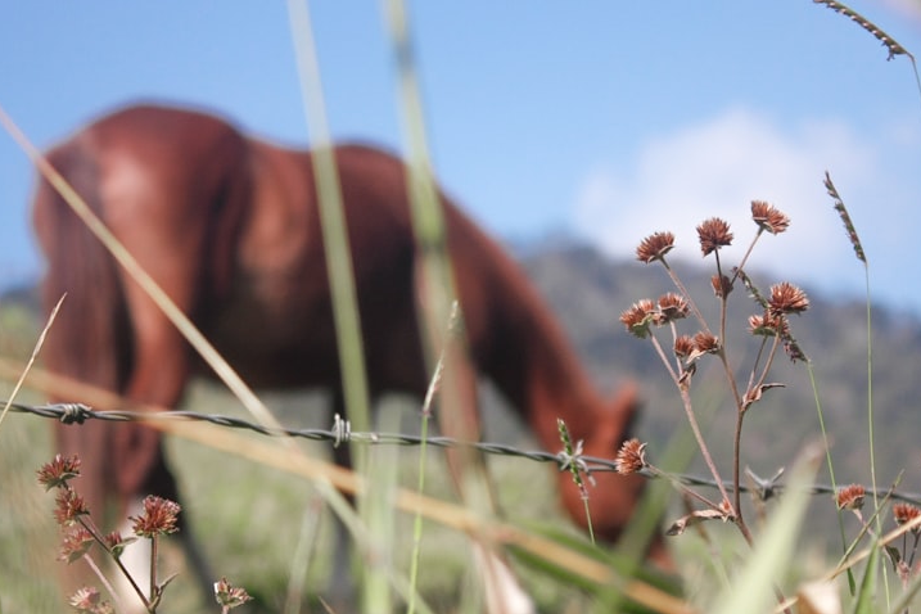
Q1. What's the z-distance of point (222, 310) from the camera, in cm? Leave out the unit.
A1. 480

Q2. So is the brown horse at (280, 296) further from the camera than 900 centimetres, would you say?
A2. nope

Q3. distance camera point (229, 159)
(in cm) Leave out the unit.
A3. 480

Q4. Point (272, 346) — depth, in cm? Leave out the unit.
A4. 493

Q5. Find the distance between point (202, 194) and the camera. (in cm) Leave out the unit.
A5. 470

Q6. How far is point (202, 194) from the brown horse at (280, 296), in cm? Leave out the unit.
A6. 35

